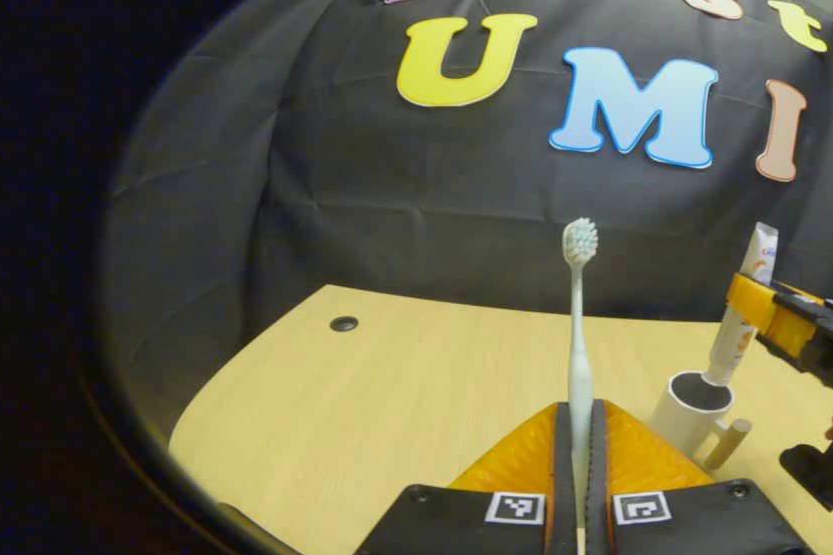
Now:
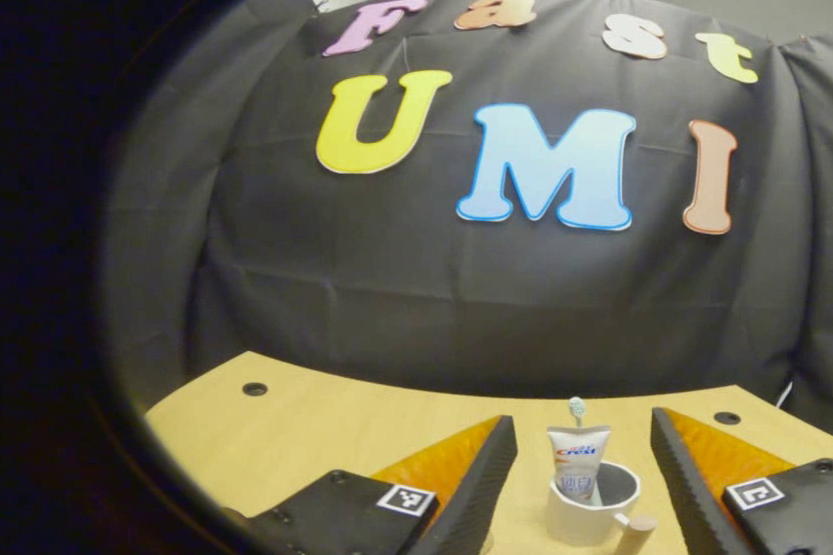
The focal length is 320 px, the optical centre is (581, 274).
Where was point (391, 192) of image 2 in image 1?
[482, 123]
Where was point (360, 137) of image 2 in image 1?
[446, 73]
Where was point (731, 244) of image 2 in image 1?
[795, 192]
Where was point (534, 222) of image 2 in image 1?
[623, 155]
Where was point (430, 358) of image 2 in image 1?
[517, 278]
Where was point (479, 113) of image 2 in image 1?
[567, 54]
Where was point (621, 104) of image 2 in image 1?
[703, 57]
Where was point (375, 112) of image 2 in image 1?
[459, 50]
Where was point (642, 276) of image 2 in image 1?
[716, 212]
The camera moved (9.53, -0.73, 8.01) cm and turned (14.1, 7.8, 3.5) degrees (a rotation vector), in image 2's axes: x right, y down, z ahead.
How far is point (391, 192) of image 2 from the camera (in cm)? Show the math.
Match in image 1: (482, 123)
Lens distortion: too large to triangulate
Depth by eye ≈ 65.7 cm
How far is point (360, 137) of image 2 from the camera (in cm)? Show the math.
Match in image 1: (446, 73)
Lens distortion: too large to triangulate
Depth by eye ≈ 62.9 cm
